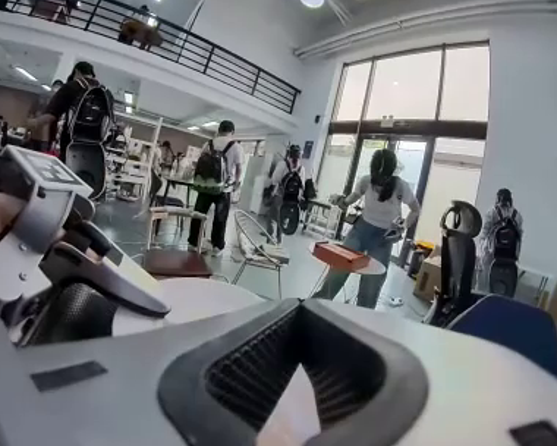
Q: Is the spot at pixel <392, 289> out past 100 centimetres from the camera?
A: Yes.
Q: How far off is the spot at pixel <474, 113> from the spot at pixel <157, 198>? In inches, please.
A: About 179.2 inches.
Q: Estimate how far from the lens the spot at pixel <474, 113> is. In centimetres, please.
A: About 229.5 centimetres.
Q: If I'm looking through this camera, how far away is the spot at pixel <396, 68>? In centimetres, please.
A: About 321.1 centimetres.
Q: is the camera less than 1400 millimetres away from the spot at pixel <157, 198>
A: No.
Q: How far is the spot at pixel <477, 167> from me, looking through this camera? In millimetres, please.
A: About 2376 millimetres.
